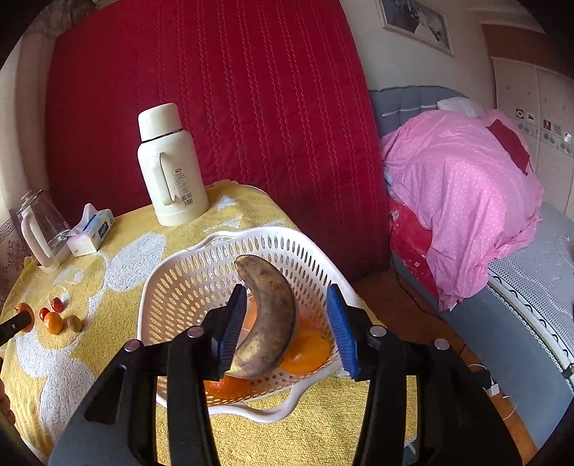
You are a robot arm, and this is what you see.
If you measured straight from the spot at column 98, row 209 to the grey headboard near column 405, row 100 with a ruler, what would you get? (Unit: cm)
~194.8 centimeters
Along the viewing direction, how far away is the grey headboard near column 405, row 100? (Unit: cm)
About 115.0 centimeters.
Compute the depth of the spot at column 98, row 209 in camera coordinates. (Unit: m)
The depth is 0.774 meters.
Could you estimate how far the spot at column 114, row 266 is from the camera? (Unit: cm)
Roughly 31.1 centimeters.
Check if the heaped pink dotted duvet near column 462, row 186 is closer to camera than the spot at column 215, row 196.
nope
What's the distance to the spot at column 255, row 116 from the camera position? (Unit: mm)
847 millimeters from the camera.
